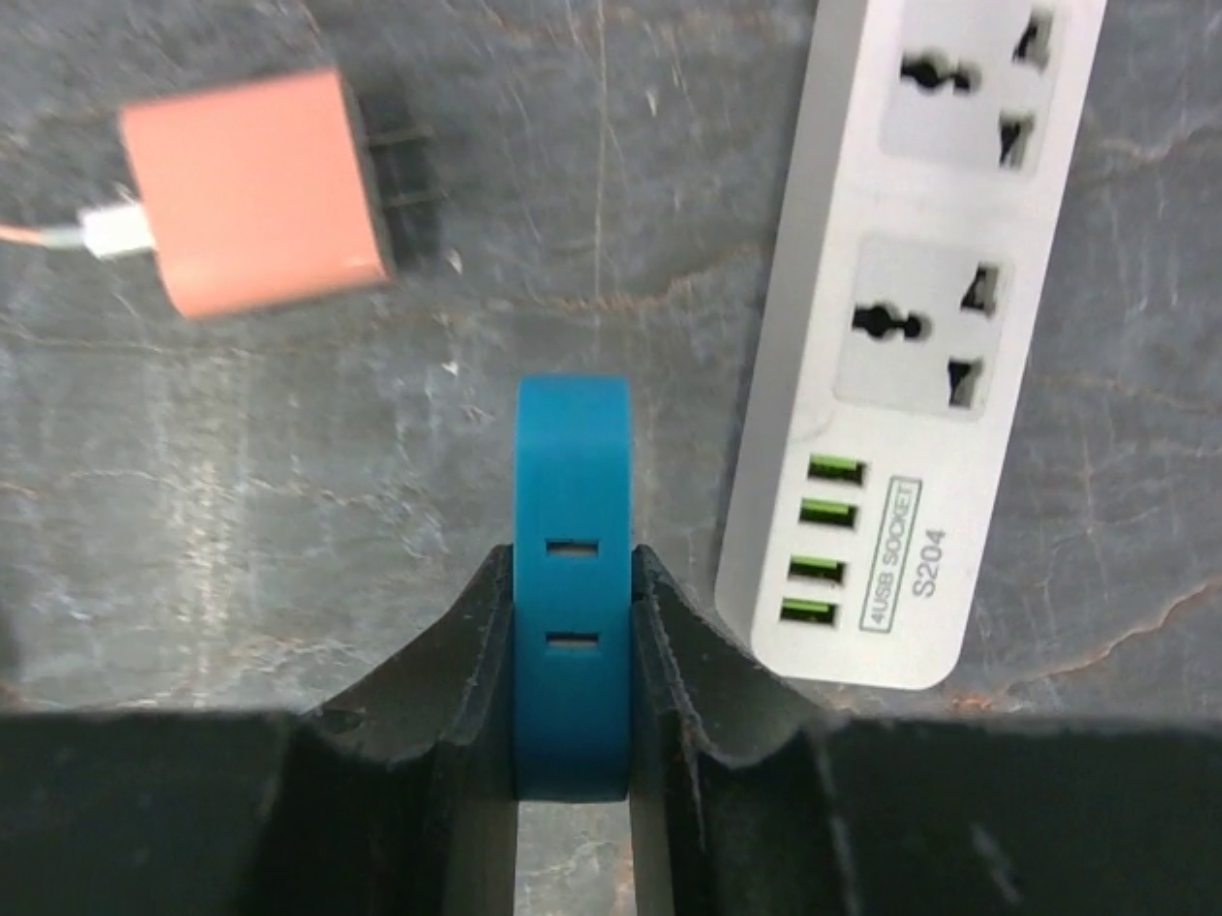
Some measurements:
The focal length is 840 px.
Spin the picture half a turn in its own plane. Which side of the orange socket block @ x=248, y=159 is the white power strip on then, right or left? Format: JSON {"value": "left"}
To put a marker next to the white power strip on the side nearest the orange socket block @ x=248, y=159, should it go on the left or right of the white power strip in the photo? Format: JSON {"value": "left"}
